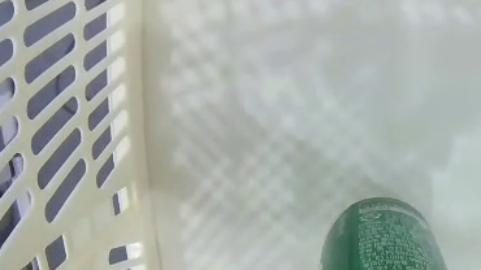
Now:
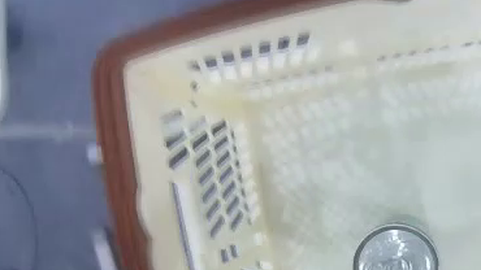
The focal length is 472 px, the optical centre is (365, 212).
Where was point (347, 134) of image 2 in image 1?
[322, 27]
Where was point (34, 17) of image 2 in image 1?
out of view
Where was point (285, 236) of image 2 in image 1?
[174, 196]
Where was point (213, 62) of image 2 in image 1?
out of view
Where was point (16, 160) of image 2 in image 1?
out of view
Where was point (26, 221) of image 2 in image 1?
out of view
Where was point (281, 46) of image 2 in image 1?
out of view
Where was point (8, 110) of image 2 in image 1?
out of view
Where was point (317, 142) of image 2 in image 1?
[261, 30]
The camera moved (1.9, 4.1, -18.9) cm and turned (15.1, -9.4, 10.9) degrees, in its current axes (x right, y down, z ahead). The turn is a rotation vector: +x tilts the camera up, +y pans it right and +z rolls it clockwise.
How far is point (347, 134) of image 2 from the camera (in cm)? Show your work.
Match in image 1: (322, 27)
Lens distortion: too large to triangulate
Depth by eye ≈ 39.5 cm
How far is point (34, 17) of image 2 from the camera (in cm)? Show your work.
Match in image 1: out of view, so can't triangulate
Depth by eye ≈ 108.3 cm
